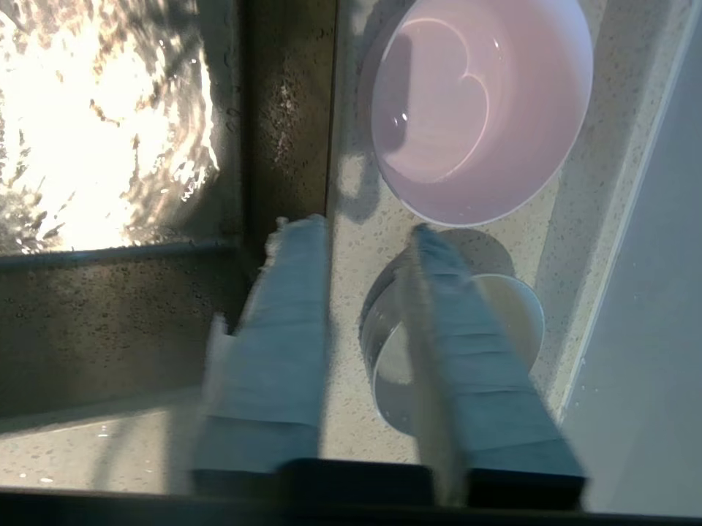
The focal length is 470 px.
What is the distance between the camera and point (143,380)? Roughly 31.3 cm
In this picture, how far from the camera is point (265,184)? Roughly 40.4 cm
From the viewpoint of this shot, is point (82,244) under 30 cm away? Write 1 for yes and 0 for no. 0
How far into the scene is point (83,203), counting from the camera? Roughly 41.7 cm
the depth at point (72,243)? Roughly 42.4 cm
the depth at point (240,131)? Roughly 44.6 cm
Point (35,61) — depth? Roughly 36.8 cm
